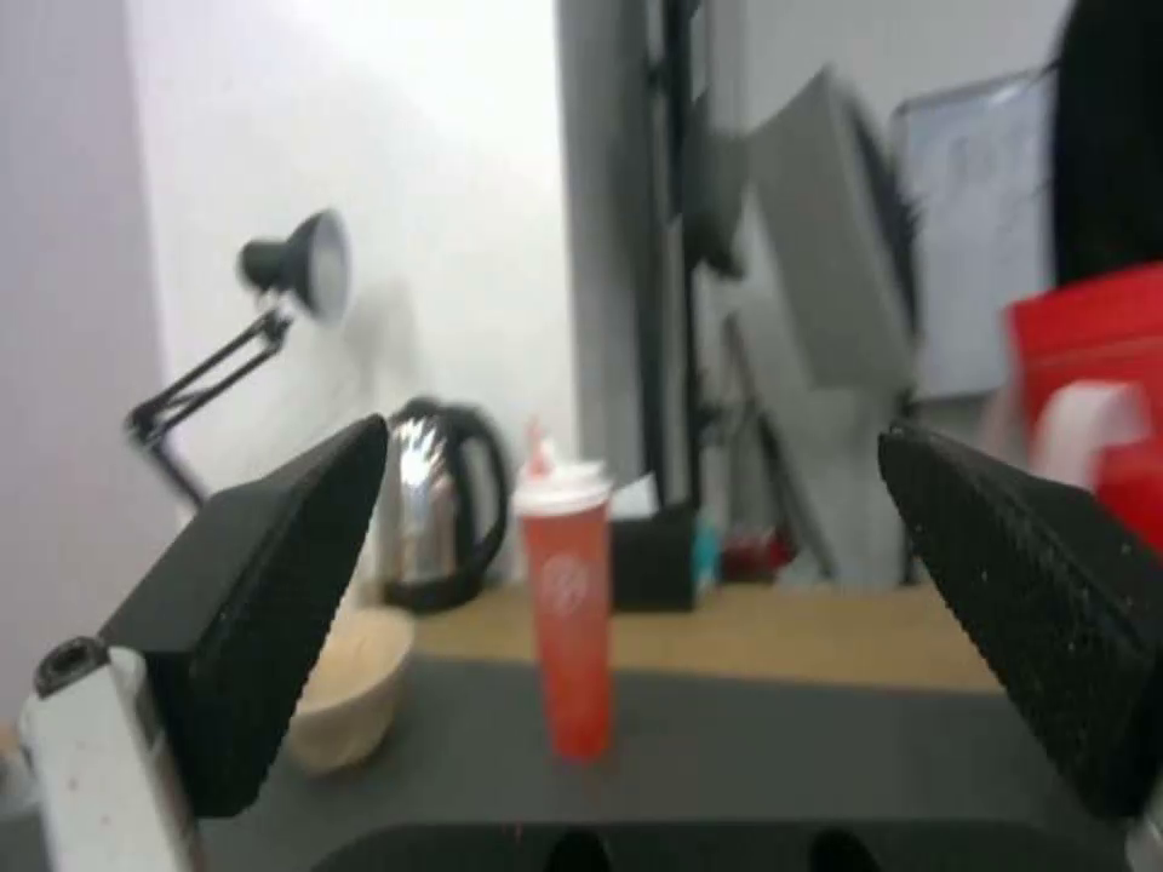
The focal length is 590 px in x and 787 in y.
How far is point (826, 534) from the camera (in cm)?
302.7
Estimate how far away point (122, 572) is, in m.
1.11
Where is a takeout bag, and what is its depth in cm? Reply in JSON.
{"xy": [1090, 365], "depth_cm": 28.4}
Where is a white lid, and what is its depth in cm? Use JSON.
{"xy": [567, 488], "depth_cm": 47.8}
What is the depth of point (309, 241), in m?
0.78
